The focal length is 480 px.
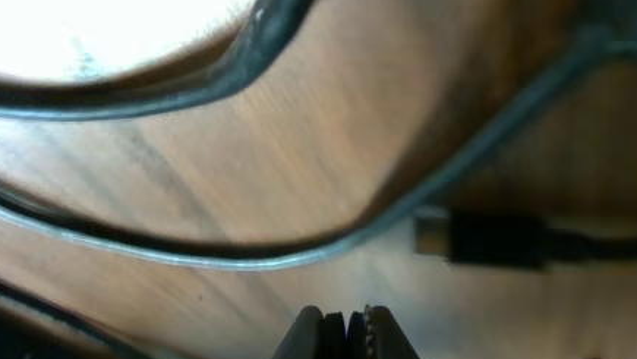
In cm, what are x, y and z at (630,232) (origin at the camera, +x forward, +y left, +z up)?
(8.7, -5.9, -1.0)

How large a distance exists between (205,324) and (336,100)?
0.12 m

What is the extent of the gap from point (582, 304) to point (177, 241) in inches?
3.94

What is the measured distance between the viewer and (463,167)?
0.262ft

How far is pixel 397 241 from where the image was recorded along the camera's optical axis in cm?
10.3

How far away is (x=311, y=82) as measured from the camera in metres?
0.07

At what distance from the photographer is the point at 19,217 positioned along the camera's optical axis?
0.406 feet

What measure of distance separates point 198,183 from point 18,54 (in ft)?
0.12

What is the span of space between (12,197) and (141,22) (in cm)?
7.2

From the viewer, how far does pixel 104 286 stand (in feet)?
0.50

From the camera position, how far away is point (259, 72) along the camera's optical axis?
0.07 meters

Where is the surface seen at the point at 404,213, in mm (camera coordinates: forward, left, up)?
(94, -17, -7)

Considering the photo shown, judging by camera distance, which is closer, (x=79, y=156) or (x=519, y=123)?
(x=519, y=123)

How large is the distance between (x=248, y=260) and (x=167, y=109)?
51mm

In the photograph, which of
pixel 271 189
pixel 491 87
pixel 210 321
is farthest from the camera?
pixel 210 321

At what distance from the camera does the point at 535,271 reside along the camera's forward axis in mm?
104

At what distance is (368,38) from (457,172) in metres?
0.03

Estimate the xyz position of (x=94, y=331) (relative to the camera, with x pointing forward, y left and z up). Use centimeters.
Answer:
(19.4, 8.8, -6.0)

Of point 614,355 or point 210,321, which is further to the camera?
point 210,321

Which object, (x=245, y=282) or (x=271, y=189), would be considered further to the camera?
(x=245, y=282)

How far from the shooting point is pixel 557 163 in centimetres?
7.6

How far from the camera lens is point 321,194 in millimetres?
94

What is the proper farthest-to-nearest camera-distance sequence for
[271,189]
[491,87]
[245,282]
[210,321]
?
[210,321] → [245,282] → [271,189] → [491,87]
